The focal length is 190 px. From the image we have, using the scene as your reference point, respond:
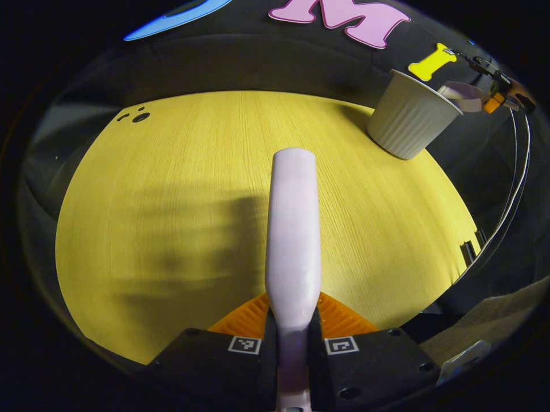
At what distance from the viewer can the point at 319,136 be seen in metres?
0.390

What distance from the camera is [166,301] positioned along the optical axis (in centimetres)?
17.5

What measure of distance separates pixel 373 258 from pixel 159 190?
0.363 meters

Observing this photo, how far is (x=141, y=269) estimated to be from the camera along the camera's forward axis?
0.621 feet

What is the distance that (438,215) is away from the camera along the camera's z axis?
0.321m

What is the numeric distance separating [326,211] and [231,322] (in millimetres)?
229

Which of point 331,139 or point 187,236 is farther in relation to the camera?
point 331,139

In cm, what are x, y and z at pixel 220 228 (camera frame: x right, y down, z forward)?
(-7.4, 3.5, 24.1)

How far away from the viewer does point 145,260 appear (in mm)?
198

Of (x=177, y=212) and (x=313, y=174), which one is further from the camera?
(x=177, y=212)

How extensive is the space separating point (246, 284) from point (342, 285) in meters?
0.130

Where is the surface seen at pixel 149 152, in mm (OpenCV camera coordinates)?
(-261, -125, 298)

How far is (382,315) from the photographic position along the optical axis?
19.4 centimetres

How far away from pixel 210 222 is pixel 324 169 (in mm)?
228

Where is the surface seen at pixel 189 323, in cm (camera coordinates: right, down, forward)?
(-11.2, 16.5, 16.6)

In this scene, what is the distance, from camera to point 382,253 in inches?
9.85

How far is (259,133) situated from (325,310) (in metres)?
0.370

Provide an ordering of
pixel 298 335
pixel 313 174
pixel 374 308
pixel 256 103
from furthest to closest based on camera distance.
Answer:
pixel 256 103
pixel 374 308
pixel 313 174
pixel 298 335

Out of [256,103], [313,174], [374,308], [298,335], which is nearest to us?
[298,335]

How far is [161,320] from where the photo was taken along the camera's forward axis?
159 mm

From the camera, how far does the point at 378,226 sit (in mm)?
277

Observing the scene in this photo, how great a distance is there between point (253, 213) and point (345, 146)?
0.286 m
